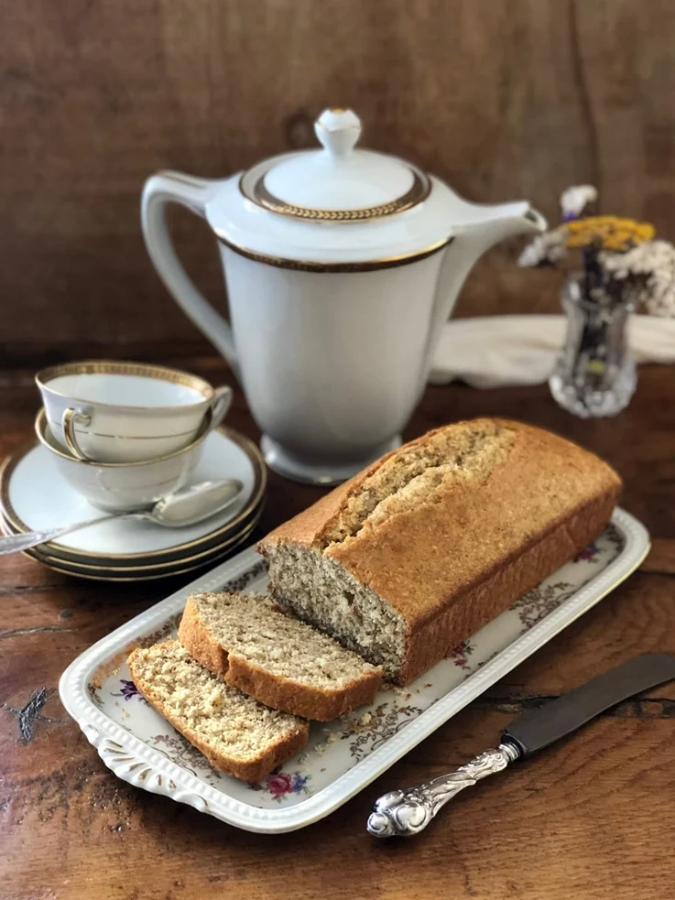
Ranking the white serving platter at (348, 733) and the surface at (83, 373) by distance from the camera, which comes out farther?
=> the surface at (83, 373)
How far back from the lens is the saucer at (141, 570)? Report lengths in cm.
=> approx. 78.2 cm
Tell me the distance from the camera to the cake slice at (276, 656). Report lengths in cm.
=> approx. 71.9 cm
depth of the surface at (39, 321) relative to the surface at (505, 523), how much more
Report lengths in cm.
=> approx. 23.9 cm
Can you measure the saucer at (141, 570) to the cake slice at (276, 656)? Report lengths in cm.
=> approx. 10.7 cm
